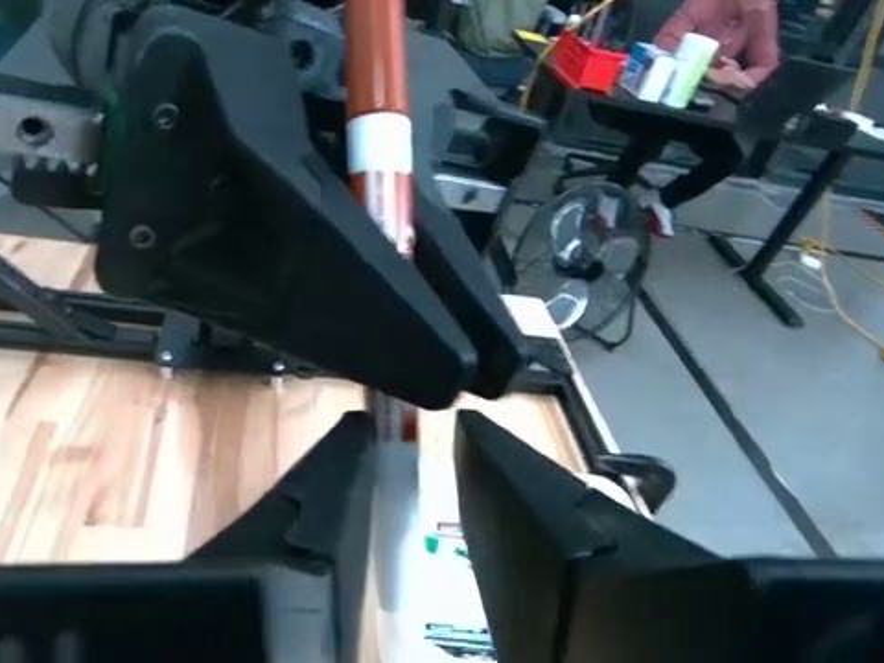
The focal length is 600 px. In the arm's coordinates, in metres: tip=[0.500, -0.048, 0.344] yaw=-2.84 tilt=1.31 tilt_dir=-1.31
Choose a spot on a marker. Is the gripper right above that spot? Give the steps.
Marker: at (378, 76)
Where the gripper would land: (418, 434)
Offset right in the picture ≈ -0.017 m
Offset up in the picture ≈ 0.036 m
Picture right, in the arm's axes = (cos(yaw), sin(yaw)) = (cos(-2.84), sin(-2.84)) = (-0.955, -0.297)
Picture up, in the arm's axes = (-sin(yaw), cos(yaw)) = (0.297, -0.955)
Move = offset right × picture right + offset up × picture up = -0.017 × (-0.955, -0.297) + 0.036 × (0.297, -0.955) = (0.027, -0.029) m
Target = tip + move = (0.500, -0.048) + (0.027, -0.029) = (0.527, -0.077) m
Distance to move = √(0.027² + (-0.029)²) = 0.040 m
Lined up (within 0.02 m)? 0.040 ≥ 0.02, so no
